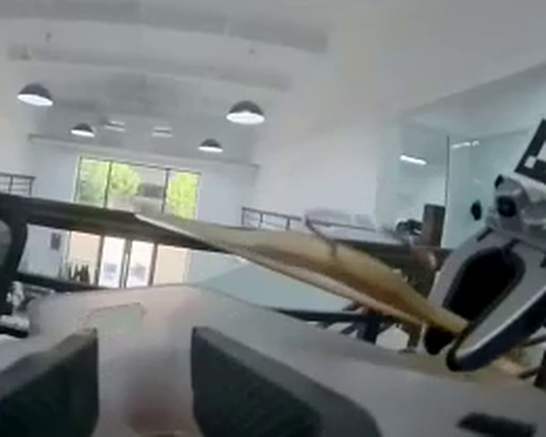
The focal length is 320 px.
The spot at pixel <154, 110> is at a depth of 6.3 meters.
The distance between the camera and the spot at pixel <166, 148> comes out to 6.5 meters.
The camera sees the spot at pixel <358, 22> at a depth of 4.0 meters.
